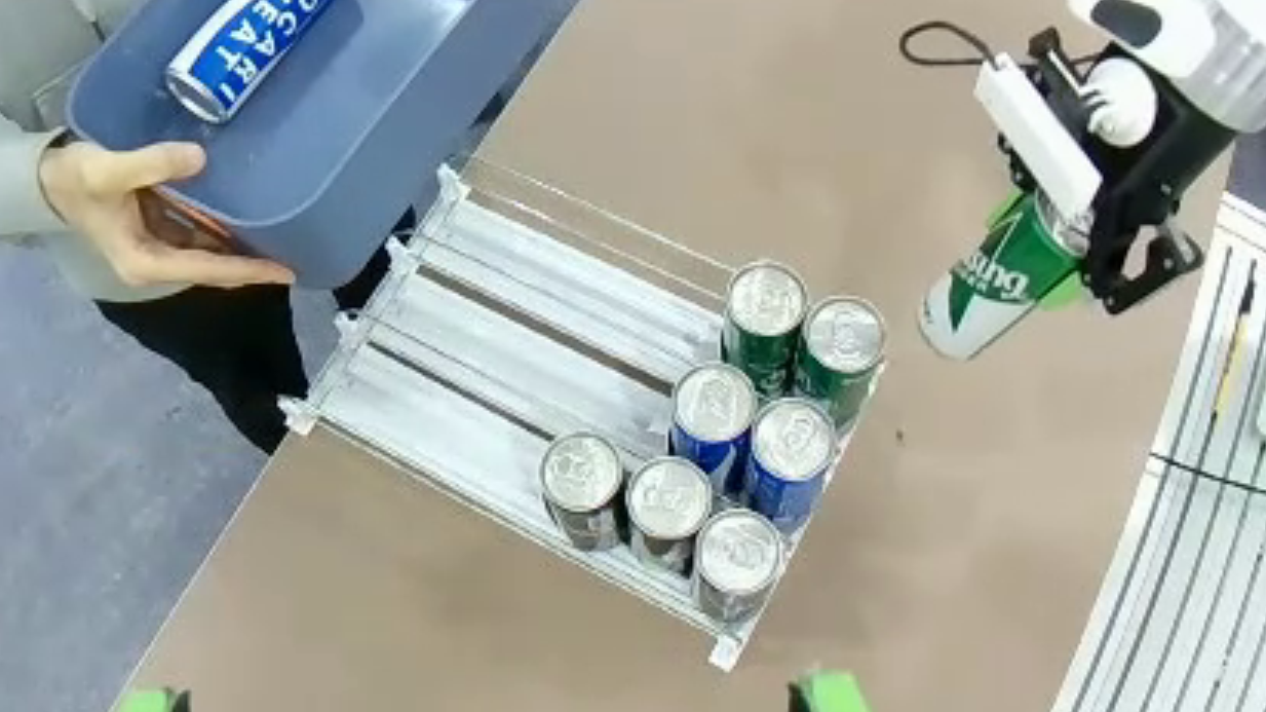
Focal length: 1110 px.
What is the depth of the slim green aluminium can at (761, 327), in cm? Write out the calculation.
Physical size ≈ 4.6 cm
Endpoints: (725, 320), (797, 335)
Apparent size = √((797 − 725)² + (335 − 320)²) = 74 px
Depth = focal length × physical size / apparent size = 1110 × 4.6 / 74 = 69.0 cm
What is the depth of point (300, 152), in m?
0.694
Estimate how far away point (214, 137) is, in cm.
70.5
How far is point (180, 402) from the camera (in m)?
1.886
